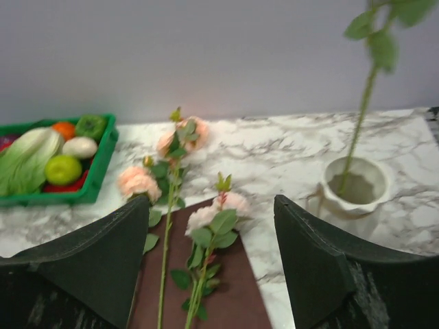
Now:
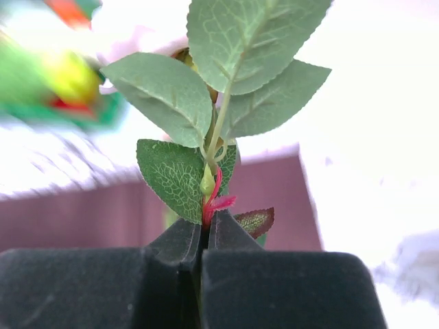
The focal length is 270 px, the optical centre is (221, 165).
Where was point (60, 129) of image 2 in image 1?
[56, 208]
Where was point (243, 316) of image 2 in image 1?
on the gripper
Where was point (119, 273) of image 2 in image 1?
on the gripper
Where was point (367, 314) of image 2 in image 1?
on the gripper
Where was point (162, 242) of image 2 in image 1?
on the gripper
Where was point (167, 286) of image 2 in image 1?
on the gripper
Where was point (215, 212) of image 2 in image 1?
on the gripper
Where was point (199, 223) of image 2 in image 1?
on the gripper
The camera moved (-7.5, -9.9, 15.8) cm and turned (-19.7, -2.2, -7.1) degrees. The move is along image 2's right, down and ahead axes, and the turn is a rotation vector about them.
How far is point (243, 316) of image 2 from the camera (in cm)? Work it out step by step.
In image 1: it moves with the camera, so can't triangulate
Depth by eye ≈ 2.9 cm
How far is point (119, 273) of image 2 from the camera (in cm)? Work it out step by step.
In image 1: it moves with the camera, so can't triangulate
Depth by eye ≈ 3.2 cm
